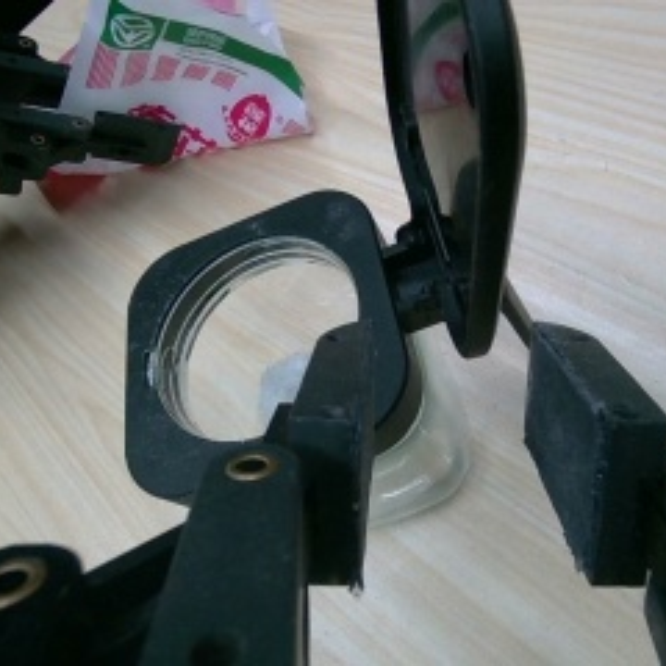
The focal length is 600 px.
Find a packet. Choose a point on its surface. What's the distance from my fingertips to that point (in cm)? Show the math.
Where the fingertips would meet: at (448, 378), depth ≈ 11.2 cm
Packet: at (178, 62), depth ≈ 27.3 cm
Ahead = object depth - fingertip depth = 27.3 - 11.2 = 16.1 cm
Right of the fingertips ≈ -11.0 cm
Down from the fingertips ≈ -13.2 cm
Straight-line distance = sqrt(ahead^2 + right^2 + down^2) = sqrt(16.1^2 + (-11.0)^2 + (-13.2)^2) = 23.5 cm
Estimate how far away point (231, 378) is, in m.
0.25
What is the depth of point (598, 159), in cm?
24.1
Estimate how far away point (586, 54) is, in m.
0.27
